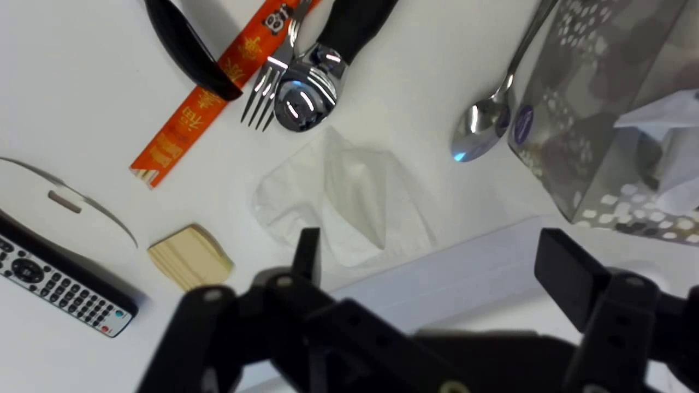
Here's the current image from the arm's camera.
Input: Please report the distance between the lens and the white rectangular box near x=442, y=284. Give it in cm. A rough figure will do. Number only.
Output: 38
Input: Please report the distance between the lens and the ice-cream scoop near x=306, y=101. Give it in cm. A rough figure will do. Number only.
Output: 30
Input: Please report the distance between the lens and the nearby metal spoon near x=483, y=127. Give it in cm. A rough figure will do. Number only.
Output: 32
